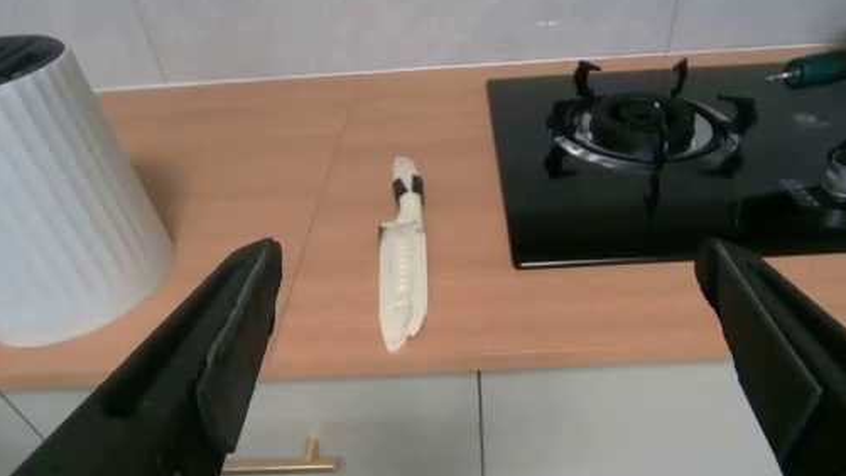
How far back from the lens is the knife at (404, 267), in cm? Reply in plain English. Along the camera's viewing axis, the knife at (404, 267) is 43.9 cm out.
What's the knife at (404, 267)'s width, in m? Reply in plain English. To fit around the knife at (404, 267), the fingers should spread 0.039 m.
